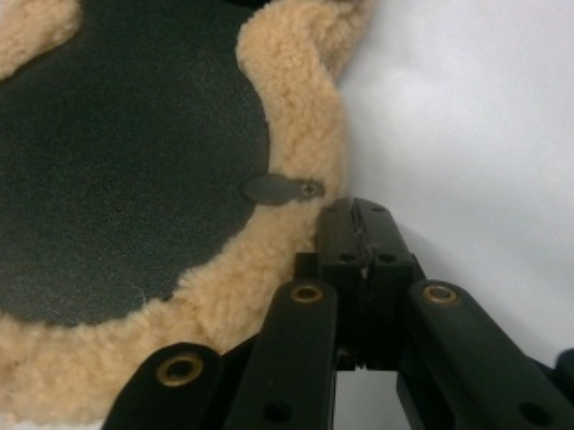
depth of the point at <438, 264>	11.8 cm
estimated depth of the point at <409, 192>	12.7 cm
the point at <334, 275> z distance from camera	7.8 cm
range to the point at <243, 240>	11.4 cm
distance from camera to the point at <8, 224>	12.6 cm
